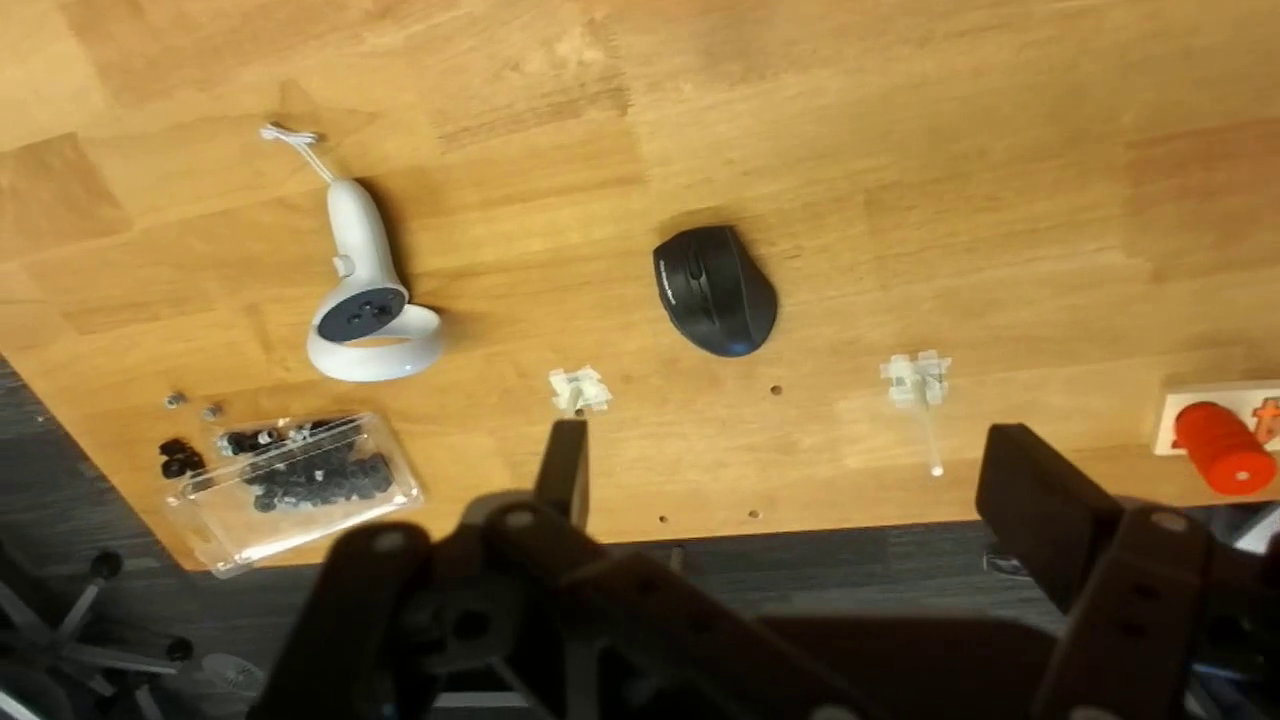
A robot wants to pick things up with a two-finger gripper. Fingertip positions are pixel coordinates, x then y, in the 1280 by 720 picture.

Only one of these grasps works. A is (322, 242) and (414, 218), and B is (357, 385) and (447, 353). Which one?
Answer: A

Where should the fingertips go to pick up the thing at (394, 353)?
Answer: [[332, 243], [400, 231]]

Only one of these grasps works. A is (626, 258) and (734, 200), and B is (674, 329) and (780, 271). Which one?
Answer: B

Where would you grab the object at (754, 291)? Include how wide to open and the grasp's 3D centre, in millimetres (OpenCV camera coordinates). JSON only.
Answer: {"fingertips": [[658, 304], [787, 314]], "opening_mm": 90, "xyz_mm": [55, -38, 513]}

